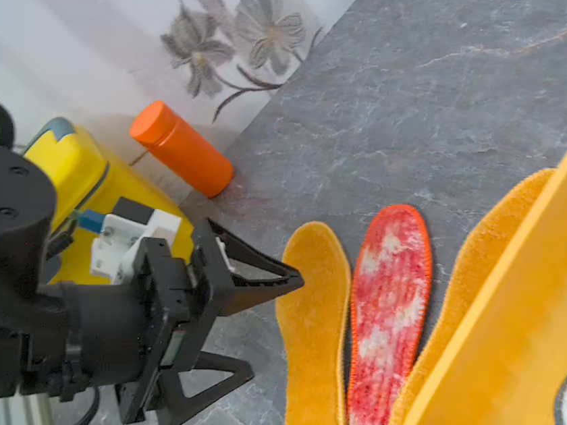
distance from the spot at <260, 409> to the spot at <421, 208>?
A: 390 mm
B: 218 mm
B
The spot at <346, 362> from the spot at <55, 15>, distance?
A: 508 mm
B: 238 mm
A
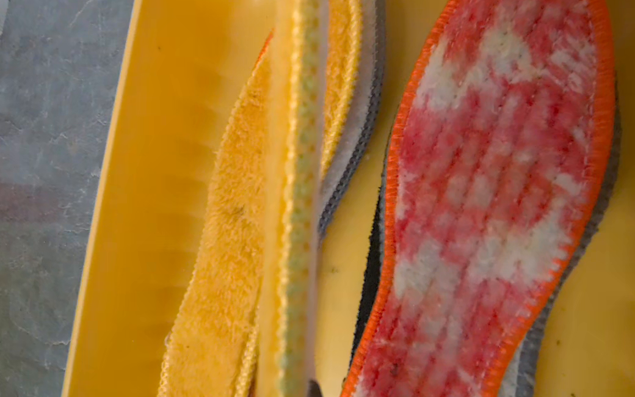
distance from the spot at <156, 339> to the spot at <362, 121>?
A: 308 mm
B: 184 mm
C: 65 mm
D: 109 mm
B
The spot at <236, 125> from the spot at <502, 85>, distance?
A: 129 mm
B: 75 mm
A
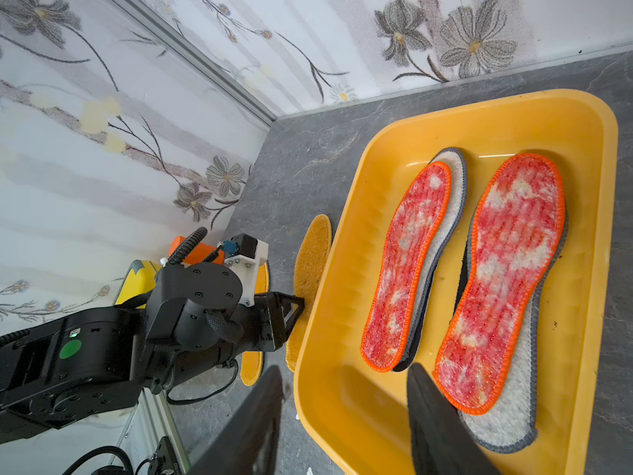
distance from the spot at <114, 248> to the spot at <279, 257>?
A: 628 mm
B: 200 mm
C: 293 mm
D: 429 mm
D
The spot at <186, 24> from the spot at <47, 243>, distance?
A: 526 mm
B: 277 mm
A
